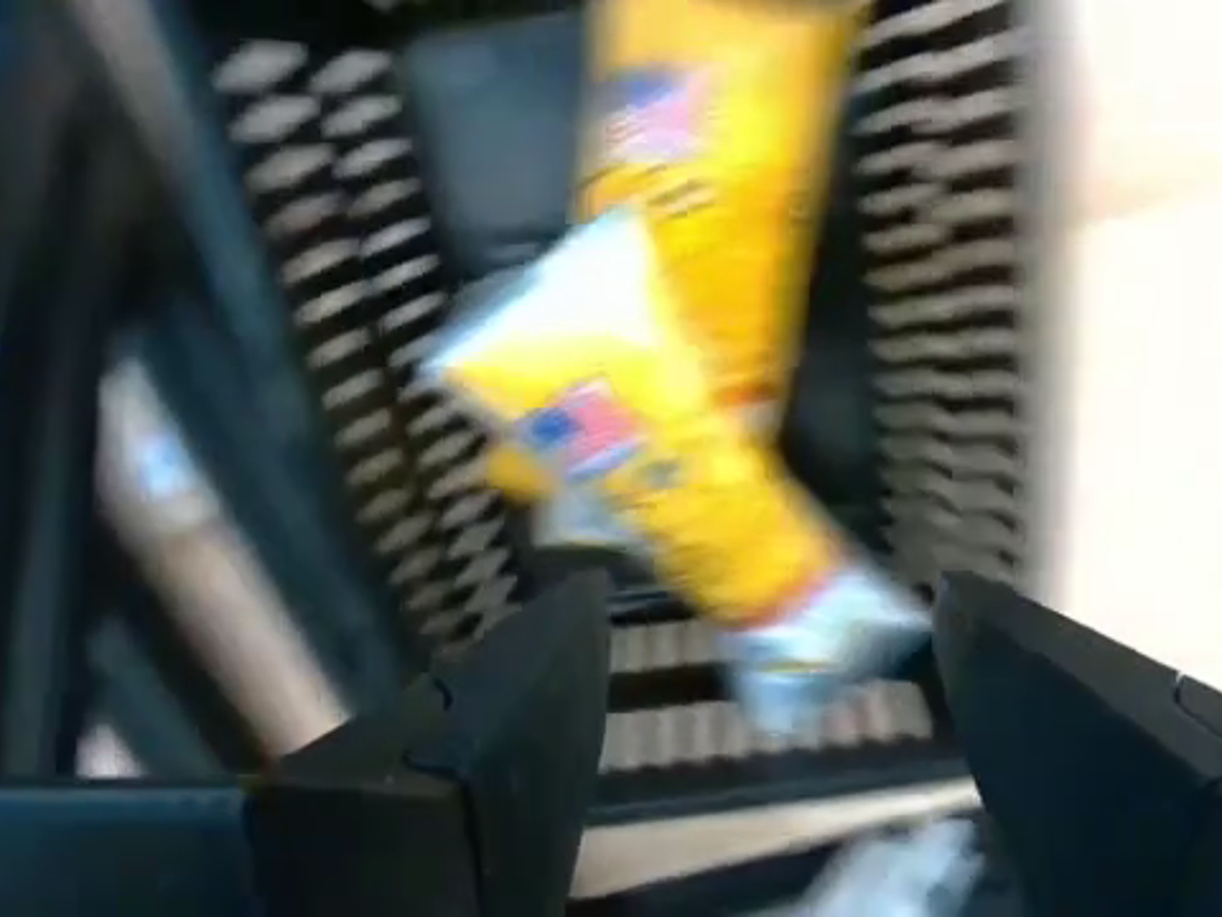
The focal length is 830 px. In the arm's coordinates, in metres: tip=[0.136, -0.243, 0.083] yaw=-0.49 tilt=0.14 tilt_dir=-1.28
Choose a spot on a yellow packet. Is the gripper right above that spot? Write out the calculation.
Yellow packet: pixel (719, 72)
Where the gripper would land: (740, 514)
Offset right in the picture ≈ -0.003 m
Offset up in the picture ≈ 0.064 m
Picture right, in the arm's axes = (cos(yaw), sin(yaw)) = (cos(-0.49), sin(-0.49)) = (0.882, -0.471)
Picture up, in the arm's axes = (-sin(yaw), cos(yaw)) = (0.471, 0.882)
Move = offset right * picture right + offset up * picture up = -0.003 * (0.882, -0.471) + 0.064 * (0.471, 0.882) = (0.027, 0.058) m
Target = tip + move = (0.136, -0.243) + (0.027, 0.058) = (0.163, -0.185) m
Distance to move = sqrt(0.027^2 + 0.058^2) = 0.064 m
Lined up (within 0.02 m)? 0.064 >= 0.02, so no
